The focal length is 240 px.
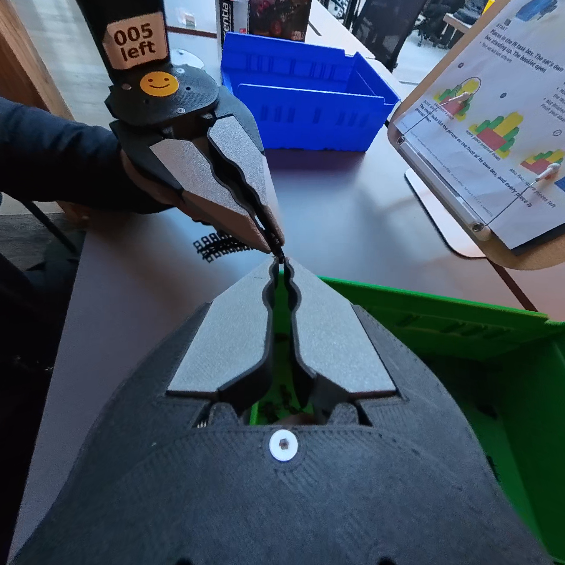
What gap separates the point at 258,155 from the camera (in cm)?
16.2

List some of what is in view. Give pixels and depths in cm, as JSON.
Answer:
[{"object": "blue bin", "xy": [305, 122], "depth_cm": 41.7}, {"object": "green bin", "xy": [428, 321], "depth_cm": 22.7}, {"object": "instruction board", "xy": [489, 137], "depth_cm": 31.7}]

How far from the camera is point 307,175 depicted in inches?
16.92

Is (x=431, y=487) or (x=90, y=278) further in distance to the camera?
(x=90, y=278)

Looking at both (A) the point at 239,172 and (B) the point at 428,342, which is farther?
(B) the point at 428,342

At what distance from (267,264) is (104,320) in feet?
0.729

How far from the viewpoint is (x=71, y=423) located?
201 mm

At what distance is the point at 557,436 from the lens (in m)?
0.211

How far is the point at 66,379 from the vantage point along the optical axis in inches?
8.52

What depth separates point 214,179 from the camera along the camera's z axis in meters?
0.150

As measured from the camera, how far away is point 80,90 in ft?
6.205

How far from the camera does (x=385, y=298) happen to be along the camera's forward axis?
20.2cm

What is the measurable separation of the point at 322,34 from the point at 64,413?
127.5 cm

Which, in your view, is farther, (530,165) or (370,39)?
(370,39)

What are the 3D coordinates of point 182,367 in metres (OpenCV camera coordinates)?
(-0.030, 0.025, 0.070)

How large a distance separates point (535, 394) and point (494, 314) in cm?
10.4

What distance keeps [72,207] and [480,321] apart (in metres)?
1.466

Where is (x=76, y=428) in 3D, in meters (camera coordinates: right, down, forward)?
(-0.174, 0.123, 0.200)
